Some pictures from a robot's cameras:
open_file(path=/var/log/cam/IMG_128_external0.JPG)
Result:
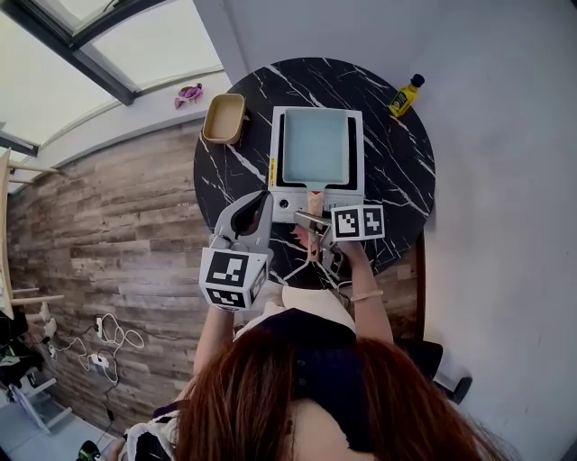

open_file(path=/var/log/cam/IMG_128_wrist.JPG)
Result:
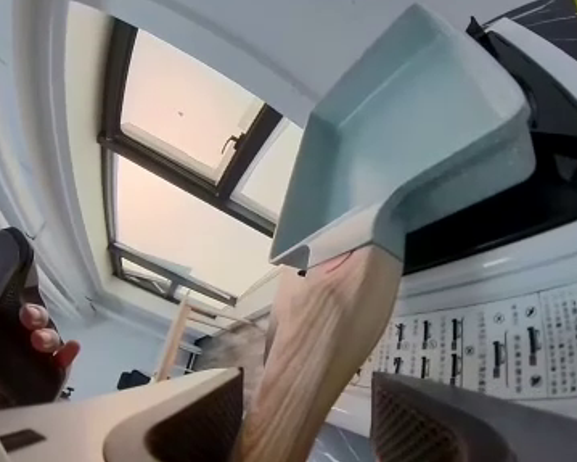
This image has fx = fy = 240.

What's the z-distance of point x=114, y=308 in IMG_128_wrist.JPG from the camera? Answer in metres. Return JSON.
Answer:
{"estimate_m": 3.58}
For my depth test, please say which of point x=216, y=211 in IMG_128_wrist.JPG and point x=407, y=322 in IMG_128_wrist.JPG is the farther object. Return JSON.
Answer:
{"estimate": "point x=216, y=211 in IMG_128_wrist.JPG"}
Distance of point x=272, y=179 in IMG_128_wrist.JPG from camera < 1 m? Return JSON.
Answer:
{"estimate": false}
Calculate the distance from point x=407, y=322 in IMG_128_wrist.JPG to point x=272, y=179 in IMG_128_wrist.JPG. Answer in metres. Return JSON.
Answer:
{"estimate_m": 1.51}
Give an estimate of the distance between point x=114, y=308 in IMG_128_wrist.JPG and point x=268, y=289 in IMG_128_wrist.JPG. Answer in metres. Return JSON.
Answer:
{"estimate_m": 2.99}
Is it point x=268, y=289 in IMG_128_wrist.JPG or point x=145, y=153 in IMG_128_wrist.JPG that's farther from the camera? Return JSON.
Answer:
{"estimate": "point x=268, y=289 in IMG_128_wrist.JPG"}
